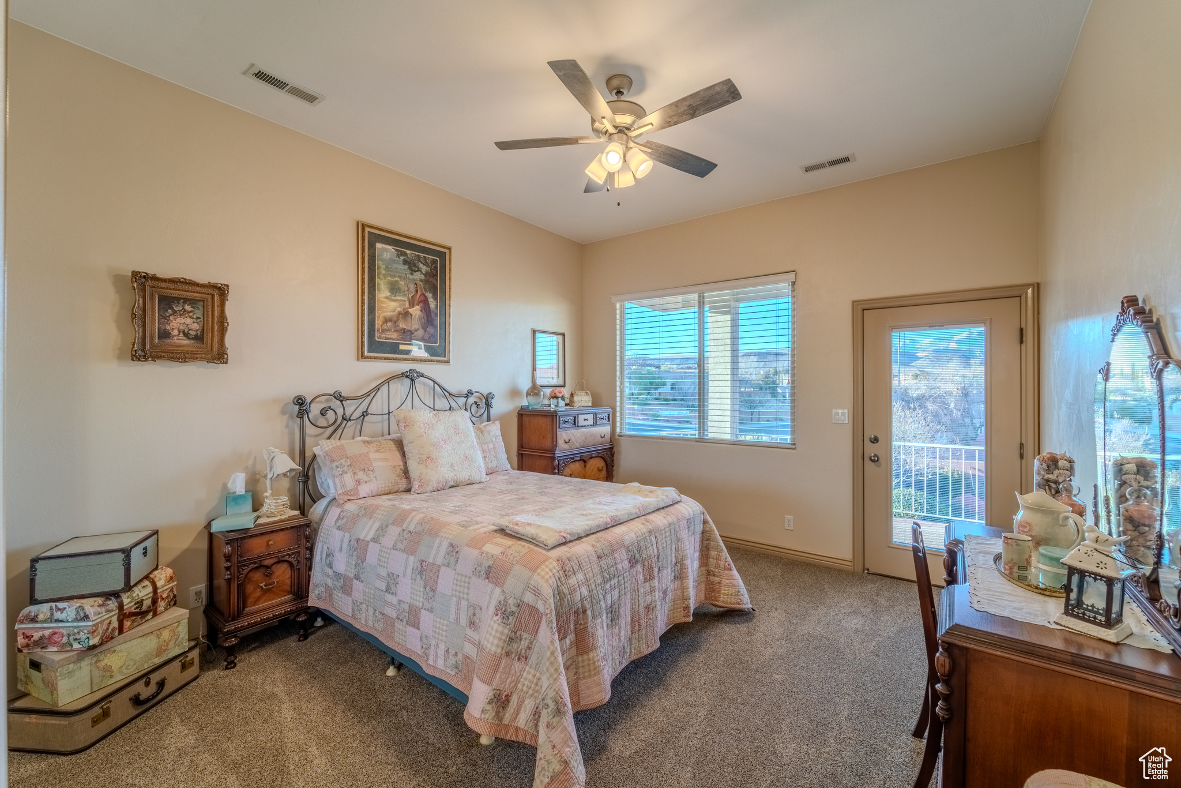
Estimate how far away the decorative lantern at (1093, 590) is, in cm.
124.8
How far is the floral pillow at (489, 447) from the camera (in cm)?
376.6
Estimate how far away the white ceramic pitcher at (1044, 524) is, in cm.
152.3
